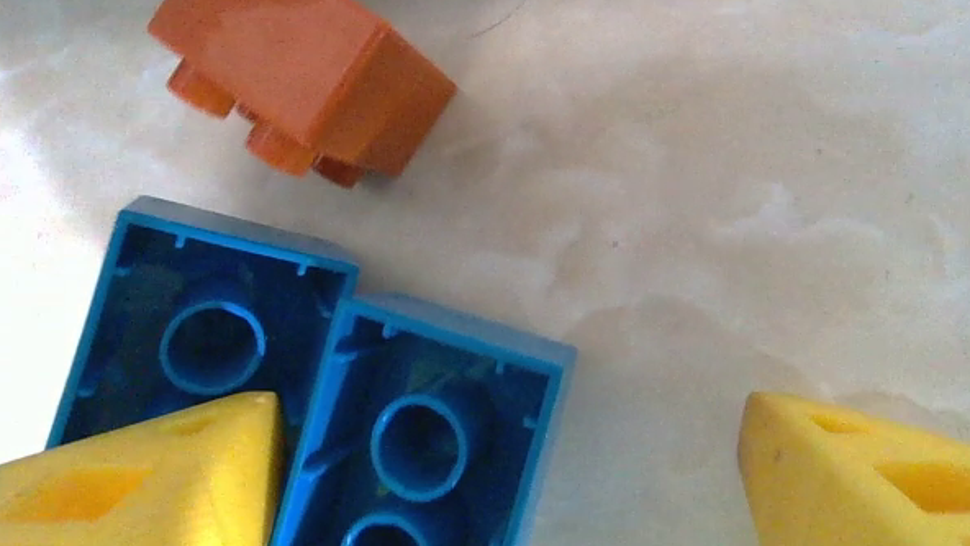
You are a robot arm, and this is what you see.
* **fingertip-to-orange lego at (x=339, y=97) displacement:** left: 22 mm, up: 46 mm, forward: 10 mm
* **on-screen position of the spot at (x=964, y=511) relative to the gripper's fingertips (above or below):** below
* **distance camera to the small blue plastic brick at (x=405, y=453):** 87 mm
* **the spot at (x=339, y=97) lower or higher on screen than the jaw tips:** higher
